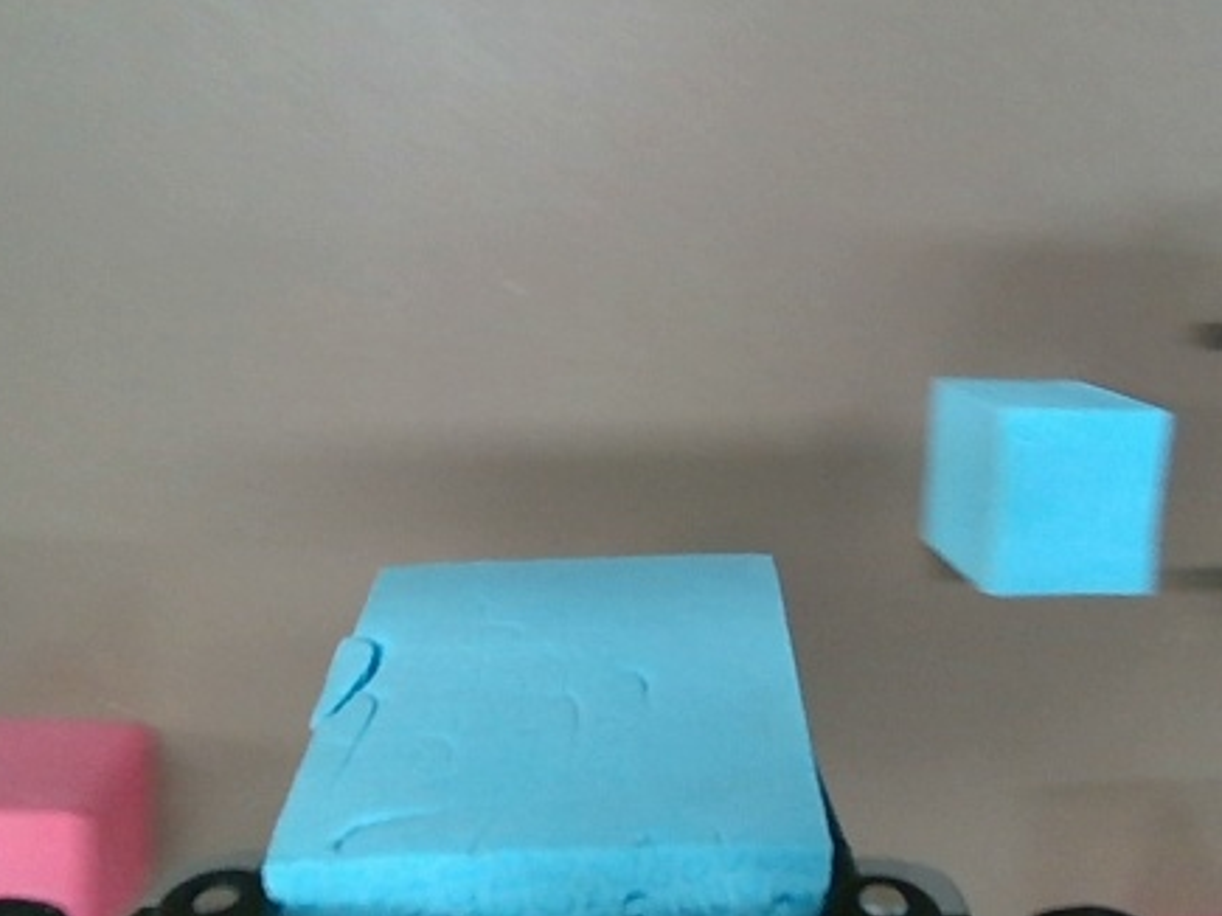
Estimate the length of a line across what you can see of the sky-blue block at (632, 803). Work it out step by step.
True size ≈ 6.1 cm
Edge pixels: (287, 803), (821, 803)
Size in pixels = 821 - 287 = 534 px
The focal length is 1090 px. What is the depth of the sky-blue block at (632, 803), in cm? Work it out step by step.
Distance from the camera = focal length · true size / size in pixels = 1090 · 6.1 / 534 = 12.5 cm
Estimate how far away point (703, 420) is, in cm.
39.2
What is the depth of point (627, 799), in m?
0.12
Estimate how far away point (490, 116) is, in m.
0.36
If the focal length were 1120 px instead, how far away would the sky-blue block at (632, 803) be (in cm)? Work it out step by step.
Distance from the camera = focal length · true size / size in pixels = 1120 · 6.1 / 534 = 12.8 cm
